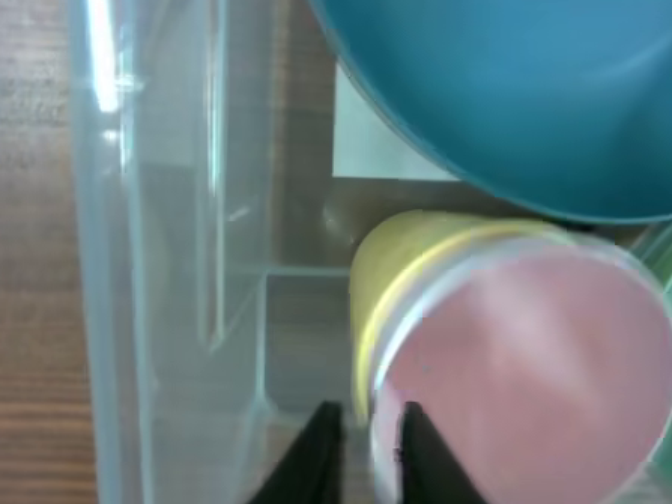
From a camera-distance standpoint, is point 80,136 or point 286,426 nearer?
point 80,136

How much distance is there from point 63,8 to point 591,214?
196 mm

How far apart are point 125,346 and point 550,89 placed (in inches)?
7.96

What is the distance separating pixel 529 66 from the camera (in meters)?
0.18

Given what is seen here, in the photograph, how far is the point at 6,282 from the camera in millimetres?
208

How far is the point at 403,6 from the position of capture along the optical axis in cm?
17.5

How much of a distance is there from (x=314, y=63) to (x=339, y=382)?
0.456 feet

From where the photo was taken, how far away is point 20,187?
0.20 m

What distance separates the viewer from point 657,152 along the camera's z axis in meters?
0.16

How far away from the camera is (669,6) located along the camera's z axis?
0.18 metres

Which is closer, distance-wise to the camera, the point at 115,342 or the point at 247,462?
the point at 115,342

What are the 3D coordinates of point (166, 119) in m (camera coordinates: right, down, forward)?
(-0.065, -0.051, 0.193)

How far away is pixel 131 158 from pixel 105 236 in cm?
3.4

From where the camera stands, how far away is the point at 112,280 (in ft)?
0.68

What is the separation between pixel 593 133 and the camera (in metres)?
0.18

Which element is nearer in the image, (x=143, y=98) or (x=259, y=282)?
(x=143, y=98)

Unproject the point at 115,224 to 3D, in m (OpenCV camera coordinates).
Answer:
(-0.088, -0.011, 0.202)

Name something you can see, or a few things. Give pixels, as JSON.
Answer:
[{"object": "pink cup", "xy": [525, 387]}, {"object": "yellow cup", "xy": [397, 259]}]
